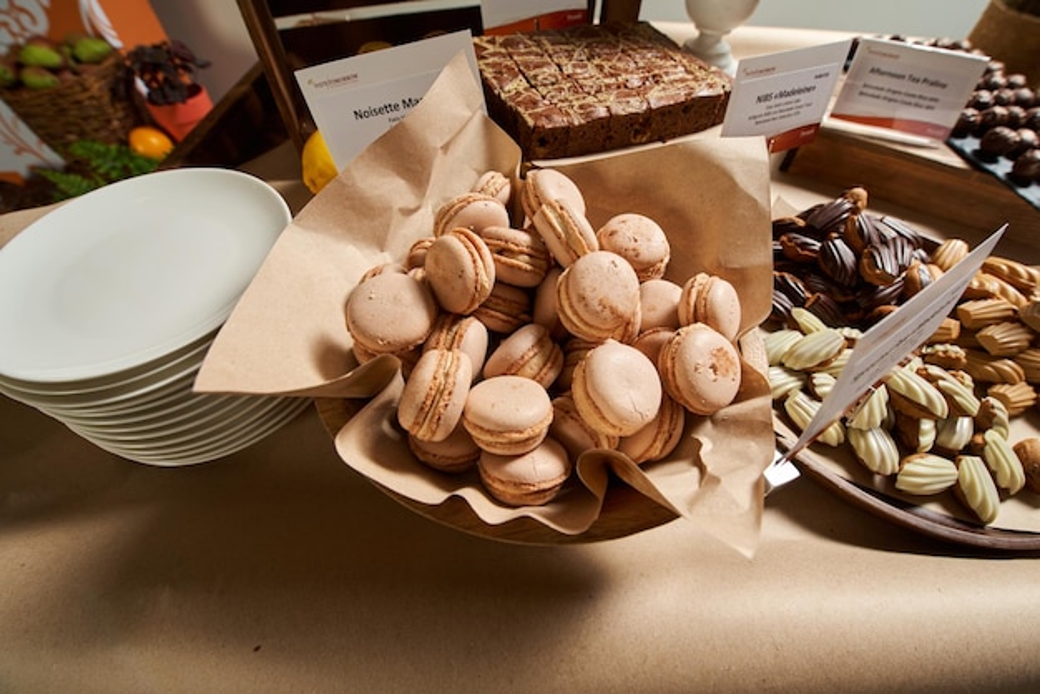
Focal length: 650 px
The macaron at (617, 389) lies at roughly 34.2 centimetres from the camera.
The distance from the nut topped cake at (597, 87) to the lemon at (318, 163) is 29.0 centimetres.
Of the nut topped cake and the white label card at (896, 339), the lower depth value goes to the white label card.
